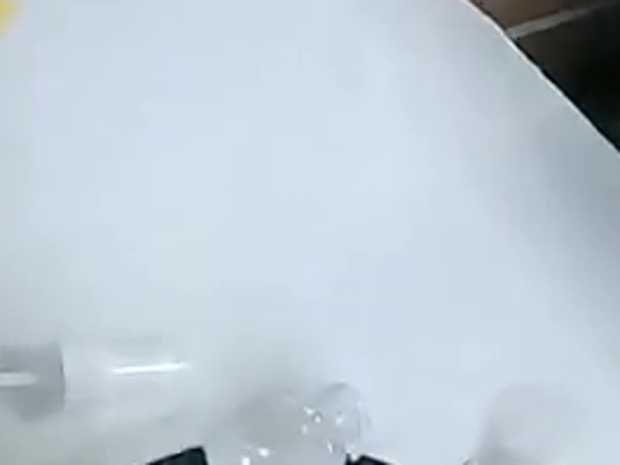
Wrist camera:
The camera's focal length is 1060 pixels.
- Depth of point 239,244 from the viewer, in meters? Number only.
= 0.407
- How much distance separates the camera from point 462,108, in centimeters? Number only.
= 51.2
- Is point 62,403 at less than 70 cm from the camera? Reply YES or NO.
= YES
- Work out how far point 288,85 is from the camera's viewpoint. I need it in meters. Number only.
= 0.480
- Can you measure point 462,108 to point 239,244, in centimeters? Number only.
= 15.7
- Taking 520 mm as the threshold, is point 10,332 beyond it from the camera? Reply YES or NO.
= NO
